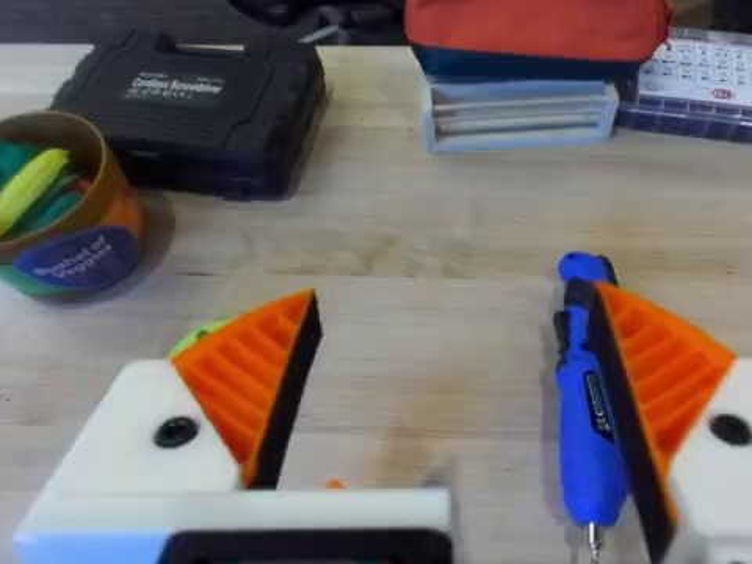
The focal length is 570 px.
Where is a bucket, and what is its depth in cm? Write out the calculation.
Pixel: (68, 259)
Opposite edges: (39, 112), (39, 295)
Apparent size = 295 − 112 = 183 px
Actual size ≈ 15.1 cm
Depth = focal length × actual size / apparent size = 570 × 15.1 / 183 = 47.0 cm
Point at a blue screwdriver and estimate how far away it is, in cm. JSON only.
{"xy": [592, 477], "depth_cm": 36.2}
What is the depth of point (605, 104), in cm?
54.0
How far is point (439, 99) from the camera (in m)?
0.54
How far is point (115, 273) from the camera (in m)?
0.48
